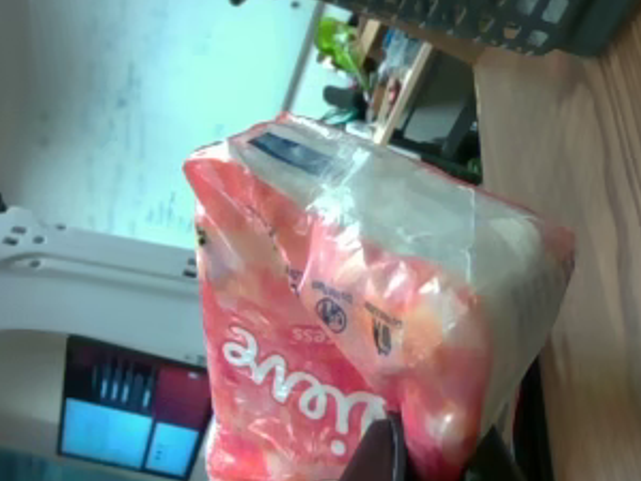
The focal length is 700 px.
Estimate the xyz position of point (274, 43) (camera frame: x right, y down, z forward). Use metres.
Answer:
(-0.169, -0.763, 2.711)

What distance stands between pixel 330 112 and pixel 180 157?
2.635 feet

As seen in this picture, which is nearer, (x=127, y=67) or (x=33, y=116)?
(x=127, y=67)

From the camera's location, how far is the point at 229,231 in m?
0.104

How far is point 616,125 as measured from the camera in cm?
44.5

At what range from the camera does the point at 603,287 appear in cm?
40.4

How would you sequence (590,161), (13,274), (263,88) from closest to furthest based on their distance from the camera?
1. (13,274)
2. (590,161)
3. (263,88)

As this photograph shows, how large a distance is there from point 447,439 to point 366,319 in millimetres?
18

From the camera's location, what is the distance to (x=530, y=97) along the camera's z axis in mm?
639

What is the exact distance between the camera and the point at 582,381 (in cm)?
39.7

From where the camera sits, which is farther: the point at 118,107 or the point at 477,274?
the point at 118,107

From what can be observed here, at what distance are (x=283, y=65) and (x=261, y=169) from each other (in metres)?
2.746

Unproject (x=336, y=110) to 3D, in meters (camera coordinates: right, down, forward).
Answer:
(0.066, -0.479, 2.549)

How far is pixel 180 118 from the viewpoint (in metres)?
2.994

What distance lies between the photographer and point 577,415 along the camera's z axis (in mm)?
392

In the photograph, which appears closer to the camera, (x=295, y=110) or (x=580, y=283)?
(x=580, y=283)

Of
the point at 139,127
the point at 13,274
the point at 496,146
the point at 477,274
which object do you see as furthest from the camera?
the point at 139,127

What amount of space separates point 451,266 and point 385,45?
7.223ft

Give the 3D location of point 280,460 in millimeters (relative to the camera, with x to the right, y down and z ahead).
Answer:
(-6, 36, 117)

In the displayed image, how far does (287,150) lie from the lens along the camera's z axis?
0.102 meters

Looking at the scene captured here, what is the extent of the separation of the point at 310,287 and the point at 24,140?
11.039 ft

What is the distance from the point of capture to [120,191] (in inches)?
128.86

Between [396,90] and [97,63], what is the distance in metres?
1.397
